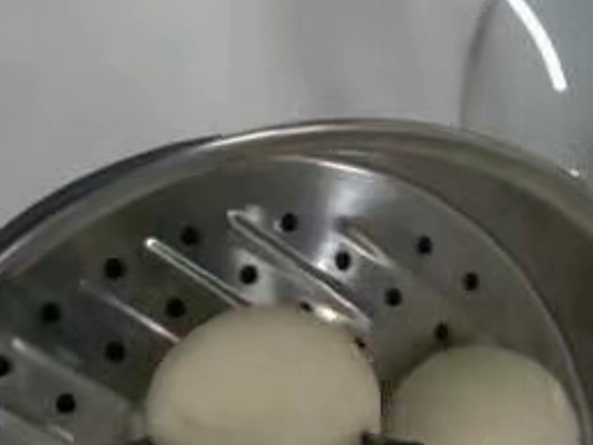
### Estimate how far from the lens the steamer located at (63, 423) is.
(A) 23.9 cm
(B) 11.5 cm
A

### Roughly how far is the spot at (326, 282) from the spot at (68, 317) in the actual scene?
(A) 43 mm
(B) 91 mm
B

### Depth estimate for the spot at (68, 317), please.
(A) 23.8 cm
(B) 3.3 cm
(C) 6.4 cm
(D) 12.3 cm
A

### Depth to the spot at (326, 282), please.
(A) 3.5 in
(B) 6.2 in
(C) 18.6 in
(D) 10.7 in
D

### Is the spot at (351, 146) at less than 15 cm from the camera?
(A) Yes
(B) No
B

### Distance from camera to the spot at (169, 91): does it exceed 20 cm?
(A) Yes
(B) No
A

